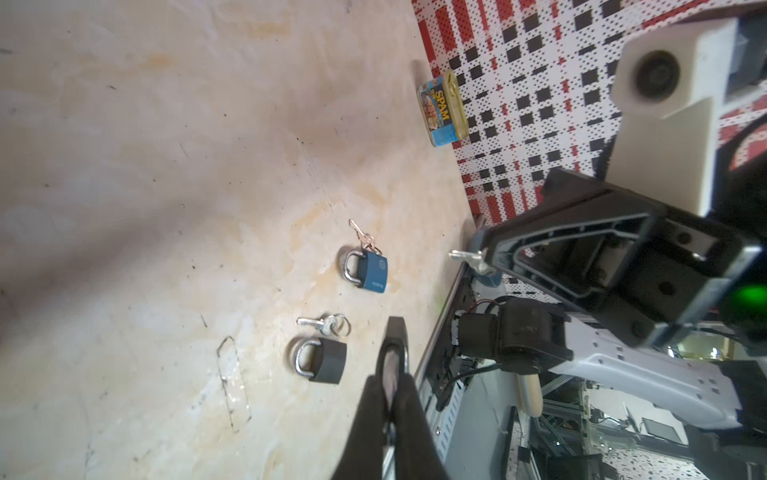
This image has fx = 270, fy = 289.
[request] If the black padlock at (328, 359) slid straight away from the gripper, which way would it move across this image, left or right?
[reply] Left
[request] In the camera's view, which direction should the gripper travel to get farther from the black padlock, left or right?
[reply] Right
